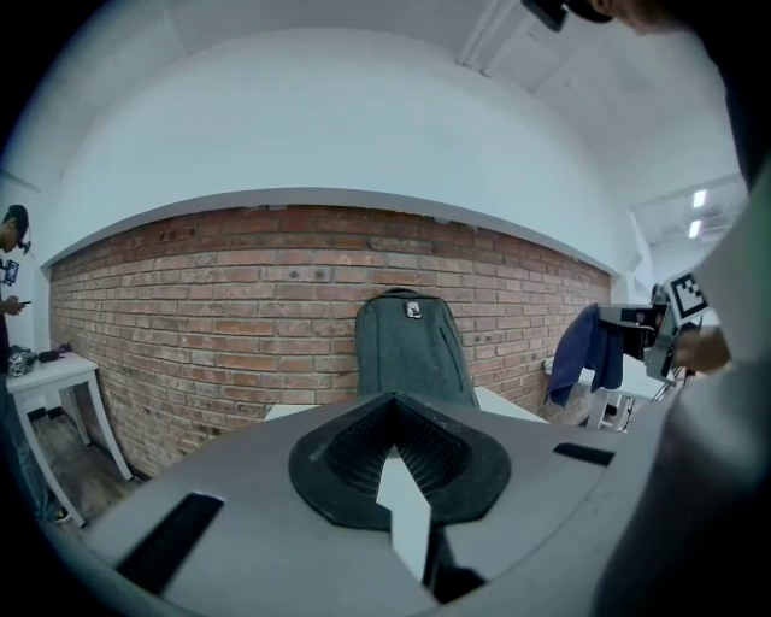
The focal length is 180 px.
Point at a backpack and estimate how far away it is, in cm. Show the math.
Location: (407, 339)
Edge pixels: (356, 338), (461, 350)
Span in the image = √((461 − 356)² + (350 − 338)²) = 106 px
Real span ≈ 26.7 cm
Depth = focal length × real span / span in the image = 180 × 26.7 / 106 = 45.3 cm
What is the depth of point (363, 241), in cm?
59.8
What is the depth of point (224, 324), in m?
0.49
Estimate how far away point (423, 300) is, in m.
0.56
